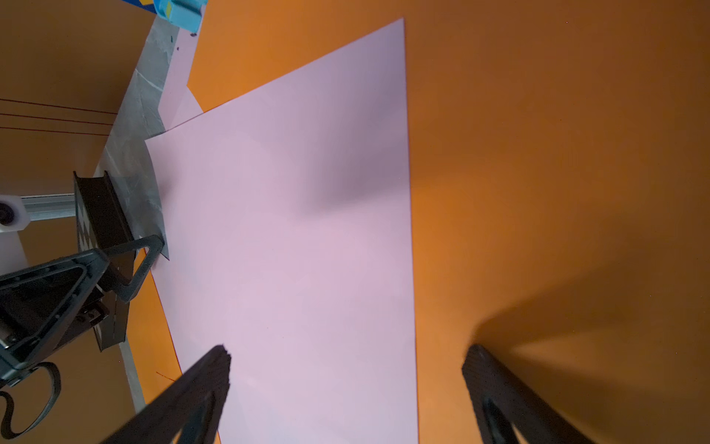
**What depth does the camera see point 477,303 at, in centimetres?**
9.9 cm

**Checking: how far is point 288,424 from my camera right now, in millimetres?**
190 mm

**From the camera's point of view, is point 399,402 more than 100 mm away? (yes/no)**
yes

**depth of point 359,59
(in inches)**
4.5 in

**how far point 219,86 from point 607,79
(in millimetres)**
209 mm

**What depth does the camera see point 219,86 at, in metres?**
0.183 m

